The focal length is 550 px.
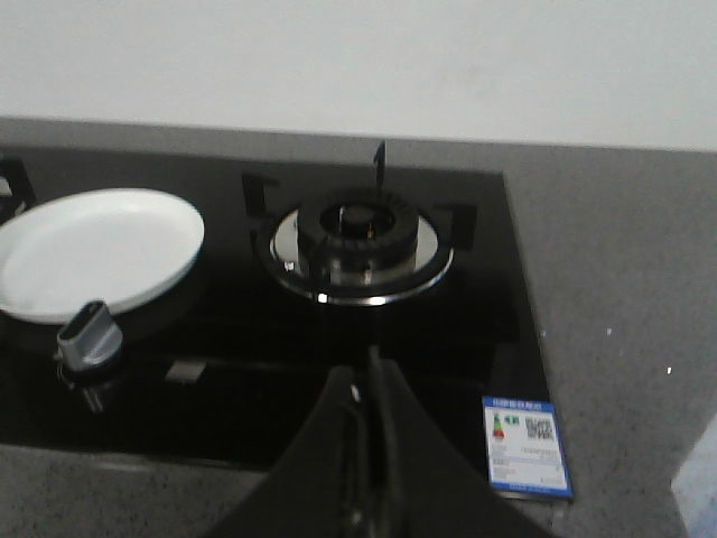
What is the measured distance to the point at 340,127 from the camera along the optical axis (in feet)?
2.46

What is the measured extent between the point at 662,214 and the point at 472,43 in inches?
11.41

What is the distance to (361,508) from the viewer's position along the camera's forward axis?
0.09m

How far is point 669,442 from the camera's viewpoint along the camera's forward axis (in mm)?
352

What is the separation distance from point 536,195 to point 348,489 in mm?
569

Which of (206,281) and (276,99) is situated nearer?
(206,281)

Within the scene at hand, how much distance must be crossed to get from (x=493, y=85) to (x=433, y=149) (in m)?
0.11

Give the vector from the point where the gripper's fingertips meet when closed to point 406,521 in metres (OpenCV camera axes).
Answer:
(0.003, -0.002, -0.053)

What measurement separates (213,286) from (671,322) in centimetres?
37.1

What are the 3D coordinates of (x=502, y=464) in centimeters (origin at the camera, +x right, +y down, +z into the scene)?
(8.8, 12.4, 33.1)

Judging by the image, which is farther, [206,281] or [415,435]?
[206,281]

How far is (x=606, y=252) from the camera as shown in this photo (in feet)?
1.70

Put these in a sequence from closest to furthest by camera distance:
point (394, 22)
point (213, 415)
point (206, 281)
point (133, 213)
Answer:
1. point (213, 415)
2. point (206, 281)
3. point (133, 213)
4. point (394, 22)

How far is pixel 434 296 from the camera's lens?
45.3 cm

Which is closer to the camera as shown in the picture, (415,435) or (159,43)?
(415,435)

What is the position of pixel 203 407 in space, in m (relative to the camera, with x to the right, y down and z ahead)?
(-0.100, 0.100, 0.365)

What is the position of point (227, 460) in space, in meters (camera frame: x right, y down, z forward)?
(-0.077, 0.124, 0.336)

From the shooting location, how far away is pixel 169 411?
1.188 ft

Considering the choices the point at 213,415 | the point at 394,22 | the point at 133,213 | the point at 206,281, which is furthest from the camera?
the point at 394,22

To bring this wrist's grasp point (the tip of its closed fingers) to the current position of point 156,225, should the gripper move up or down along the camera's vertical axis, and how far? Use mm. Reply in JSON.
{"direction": "up", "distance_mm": 61}

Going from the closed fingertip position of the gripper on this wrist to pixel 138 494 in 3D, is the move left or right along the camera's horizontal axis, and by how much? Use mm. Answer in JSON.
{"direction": "left", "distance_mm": 129}

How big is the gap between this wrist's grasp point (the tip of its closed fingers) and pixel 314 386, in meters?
0.27

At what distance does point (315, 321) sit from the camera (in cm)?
42.9

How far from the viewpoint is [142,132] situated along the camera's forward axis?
28.54 inches

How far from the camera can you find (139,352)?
40.2 cm

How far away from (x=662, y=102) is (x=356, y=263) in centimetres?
47.5

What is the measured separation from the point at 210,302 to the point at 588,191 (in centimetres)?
42.1
